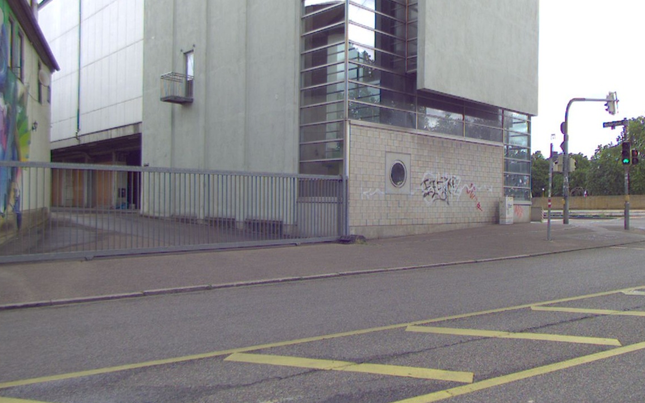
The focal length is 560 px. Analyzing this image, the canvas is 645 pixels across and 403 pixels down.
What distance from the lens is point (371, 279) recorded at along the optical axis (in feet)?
31.4

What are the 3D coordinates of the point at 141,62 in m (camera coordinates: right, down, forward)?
(-8.97, -6.66, 27.94)

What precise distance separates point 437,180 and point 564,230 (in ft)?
16.0

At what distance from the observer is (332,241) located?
51.9 ft

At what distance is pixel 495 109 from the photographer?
2350 centimetres

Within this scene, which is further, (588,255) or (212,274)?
(588,255)

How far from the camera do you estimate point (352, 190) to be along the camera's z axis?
17.8 metres

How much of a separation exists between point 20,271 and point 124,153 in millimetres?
32033

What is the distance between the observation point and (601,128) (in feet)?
67.7

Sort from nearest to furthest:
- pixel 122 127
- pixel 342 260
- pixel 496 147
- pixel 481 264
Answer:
pixel 481 264 → pixel 342 260 → pixel 496 147 → pixel 122 127

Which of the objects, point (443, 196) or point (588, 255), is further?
point (443, 196)

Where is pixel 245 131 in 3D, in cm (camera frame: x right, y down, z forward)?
(-292, -260, 2136)

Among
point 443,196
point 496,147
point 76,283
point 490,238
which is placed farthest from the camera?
point 496,147

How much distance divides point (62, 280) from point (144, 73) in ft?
66.1

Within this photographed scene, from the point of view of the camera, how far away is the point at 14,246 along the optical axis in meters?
13.6

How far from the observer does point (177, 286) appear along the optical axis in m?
9.31

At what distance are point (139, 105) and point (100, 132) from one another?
9378 mm

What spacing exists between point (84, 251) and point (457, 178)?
1431 centimetres

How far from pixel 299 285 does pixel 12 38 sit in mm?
13532

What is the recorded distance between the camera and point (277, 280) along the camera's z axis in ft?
31.8

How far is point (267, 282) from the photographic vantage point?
381 inches

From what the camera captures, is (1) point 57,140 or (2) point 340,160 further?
(1) point 57,140

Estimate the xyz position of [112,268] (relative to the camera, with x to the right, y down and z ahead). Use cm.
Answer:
(-393, 120, 1065)
